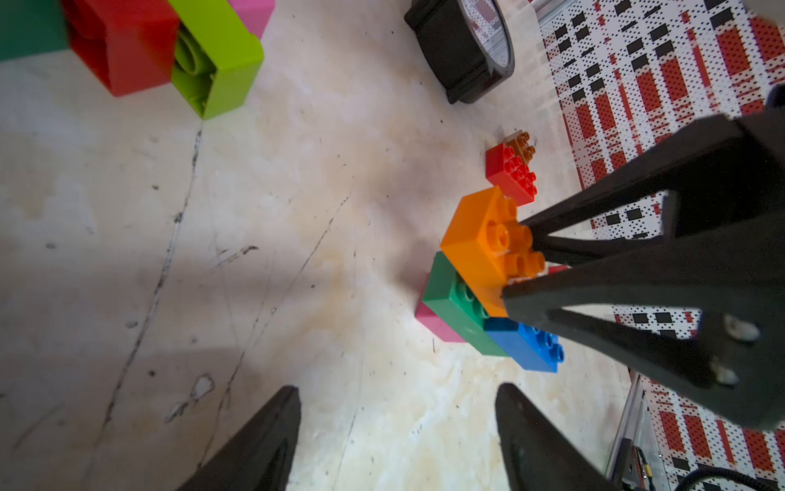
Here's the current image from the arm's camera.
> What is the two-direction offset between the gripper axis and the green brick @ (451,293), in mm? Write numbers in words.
Twenty-seven millimetres to the right and four millimetres up
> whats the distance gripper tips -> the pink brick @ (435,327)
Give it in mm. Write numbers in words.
Seventy-nine millimetres
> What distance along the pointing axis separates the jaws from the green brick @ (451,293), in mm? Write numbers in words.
Fifty millimetres
